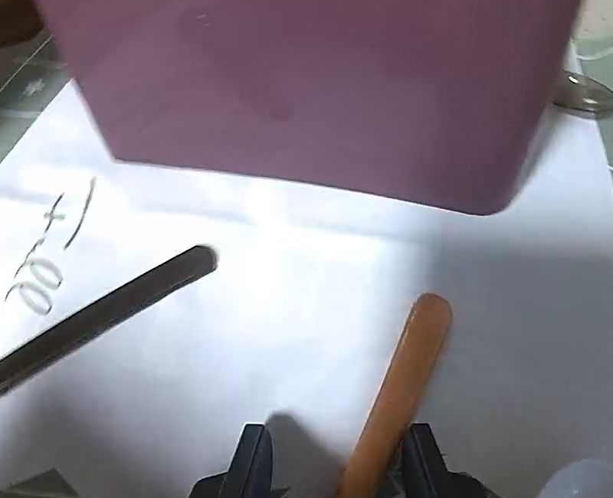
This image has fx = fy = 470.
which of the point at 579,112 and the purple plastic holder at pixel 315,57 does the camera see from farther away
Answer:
the point at 579,112
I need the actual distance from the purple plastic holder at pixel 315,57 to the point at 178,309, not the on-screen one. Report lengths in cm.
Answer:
9.1 centimetres
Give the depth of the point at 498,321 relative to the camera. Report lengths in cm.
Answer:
14.0 centimetres
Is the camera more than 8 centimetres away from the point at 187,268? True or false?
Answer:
true
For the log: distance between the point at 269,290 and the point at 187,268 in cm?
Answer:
3.1 centimetres
